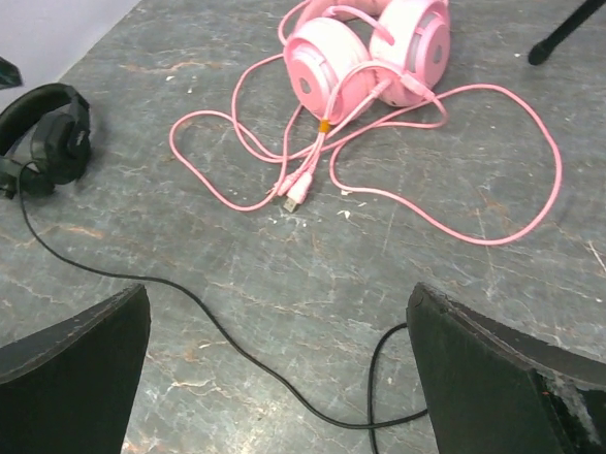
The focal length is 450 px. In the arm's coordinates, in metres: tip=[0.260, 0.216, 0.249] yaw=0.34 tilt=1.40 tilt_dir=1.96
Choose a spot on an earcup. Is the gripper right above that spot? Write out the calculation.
Earcup: at (325, 51)
Where the gripper would land: (361, 404)
Offset right in the picture ≈ 0.003 m
Offset up in the picture ≈ 0.287 m
Picture right, in the arm's axes = (cos(yaw), sin(yaw)) = (cos(0.34), sin(0.34)) = (0.943, 0.333)
Picture up, in the arm's axes = (-sin(yaw), cos(yaw)) = (-0.333, 0.943)
Move = offset right · picture right + offset up · picture up = 0.003 · (0.943, 0.333) + 0.287 · (-0.333, 0.943) = (-0.093, 0.272) m
Target = tip + move = (0.260, 0.216) + (-0.093, 0.272) = (0.167, 0.488) m
Distance to move = √((-0.093)² + 0.272²) = 0.287 m
Lined up (within 0.02 m)? 0.287 ≥ 0.02, so no
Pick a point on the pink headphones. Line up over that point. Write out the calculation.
Pink headphones: at (405, 56)
Where the gripper would land: (361, 404)
Offset right in the picture ≈ 0.071 m
Offset up in the picture ≈ 0.272 m
Picture right, in the arm's axes = (cos(yaw), sin(yaw)) = (cos(0.34), sin(0.34)) = (0.943, 0.333)
Picture up, in the arm's axes = (-sin(yaw), cos(yaw)) = (-0.333, 0.943)
Move = offset right · picture right + offset up · picture up = 0.071 · (0.943, 0.333) + 0.272 · (-0.333, 0.943) = (-0.024, 0.280) m
Target = tip + move = (0.260, 0.216) + (-0.024, 0.280) = (0.236, 0.496) m
Distance to move = √((-0.024)² + 0.280²) = 0.281 m
Lined up before the move (within 0.02 m)? 0.281 ≥ 0.02, so no
